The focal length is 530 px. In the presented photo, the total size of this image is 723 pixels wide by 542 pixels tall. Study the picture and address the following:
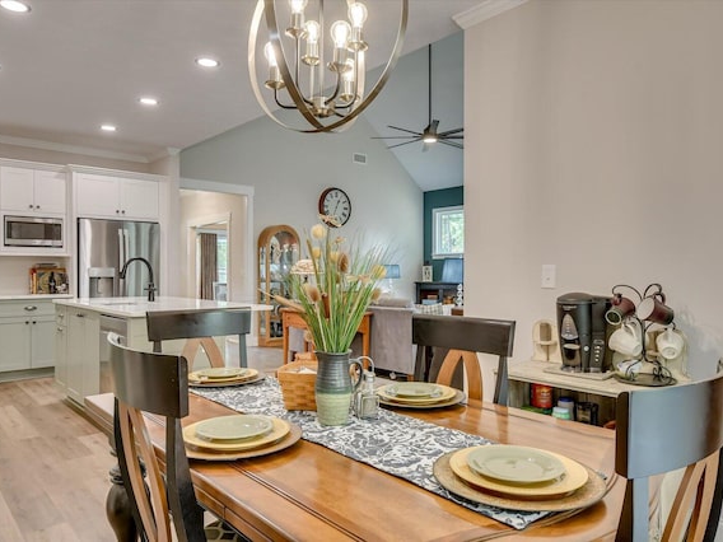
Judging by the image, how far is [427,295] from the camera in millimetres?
10238

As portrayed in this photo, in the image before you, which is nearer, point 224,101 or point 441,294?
point 224,101

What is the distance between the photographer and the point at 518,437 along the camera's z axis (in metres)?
1.37

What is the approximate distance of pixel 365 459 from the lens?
1.19 meters

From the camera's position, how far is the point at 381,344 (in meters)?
5.50

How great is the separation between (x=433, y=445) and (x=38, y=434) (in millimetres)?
3599

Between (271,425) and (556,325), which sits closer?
(271,425)

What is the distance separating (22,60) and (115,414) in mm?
3578

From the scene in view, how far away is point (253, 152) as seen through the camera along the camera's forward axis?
7.98 meters

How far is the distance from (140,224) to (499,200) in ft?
15.5

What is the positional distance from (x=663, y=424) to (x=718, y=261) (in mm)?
1775

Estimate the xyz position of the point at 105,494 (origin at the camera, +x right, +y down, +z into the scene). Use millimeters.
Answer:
(-1331, 1161, 2798)

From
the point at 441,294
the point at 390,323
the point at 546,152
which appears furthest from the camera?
the point at 441,294

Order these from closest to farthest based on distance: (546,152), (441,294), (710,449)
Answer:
1. (710,449)
2. (546,152)
3. (441,294)

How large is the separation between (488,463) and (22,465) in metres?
3.22

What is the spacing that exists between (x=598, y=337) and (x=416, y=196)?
8.42 metres

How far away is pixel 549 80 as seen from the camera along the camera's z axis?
2.71m

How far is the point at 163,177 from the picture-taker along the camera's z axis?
6517 mm

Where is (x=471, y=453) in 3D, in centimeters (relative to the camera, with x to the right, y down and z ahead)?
(24, 39, 113)

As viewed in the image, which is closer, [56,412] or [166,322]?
[166,322]

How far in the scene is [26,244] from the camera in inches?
227

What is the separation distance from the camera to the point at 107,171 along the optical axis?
611 cm

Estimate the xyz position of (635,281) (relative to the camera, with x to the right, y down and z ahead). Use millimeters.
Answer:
(1245, 49, 2366)
